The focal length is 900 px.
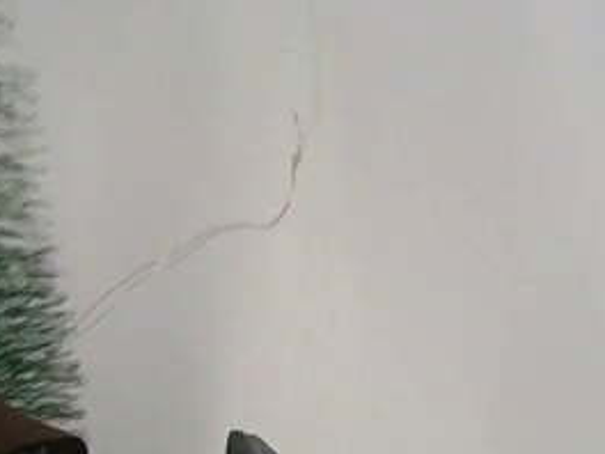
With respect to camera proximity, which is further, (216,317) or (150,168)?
(150,168)

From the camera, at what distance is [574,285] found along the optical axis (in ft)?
1.534

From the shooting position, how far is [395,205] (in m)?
0.495

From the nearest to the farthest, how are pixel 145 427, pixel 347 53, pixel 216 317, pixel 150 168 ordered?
pixel 145 427
pixel 216 317
pixel 150 168
pixel 347 53

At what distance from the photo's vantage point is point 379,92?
53.9 cm

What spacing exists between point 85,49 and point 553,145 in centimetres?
27.9

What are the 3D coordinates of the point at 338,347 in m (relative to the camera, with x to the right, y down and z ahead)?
(0.017, 0.060, 0.448)

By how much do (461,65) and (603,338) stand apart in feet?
0.597

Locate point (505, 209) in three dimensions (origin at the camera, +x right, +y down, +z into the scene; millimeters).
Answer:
(102, -7, 493)

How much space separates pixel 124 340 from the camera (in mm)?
450

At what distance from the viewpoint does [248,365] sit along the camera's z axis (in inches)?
17.41

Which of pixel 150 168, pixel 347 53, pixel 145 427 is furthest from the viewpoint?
pixel 347 53

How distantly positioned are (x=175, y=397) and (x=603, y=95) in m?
0.288

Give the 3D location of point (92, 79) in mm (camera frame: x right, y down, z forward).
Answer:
(-128, -90, 550)

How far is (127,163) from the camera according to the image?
51.3 centimetres

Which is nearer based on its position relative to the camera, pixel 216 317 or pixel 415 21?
pixel 216 317

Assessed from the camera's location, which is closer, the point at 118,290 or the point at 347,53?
the point at 118,290

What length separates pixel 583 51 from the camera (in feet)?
1.812

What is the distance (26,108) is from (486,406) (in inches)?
12.45

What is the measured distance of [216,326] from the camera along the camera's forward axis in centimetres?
45.5

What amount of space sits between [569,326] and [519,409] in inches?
2.01

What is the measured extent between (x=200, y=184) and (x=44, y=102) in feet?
0.386

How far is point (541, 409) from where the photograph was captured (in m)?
0.431
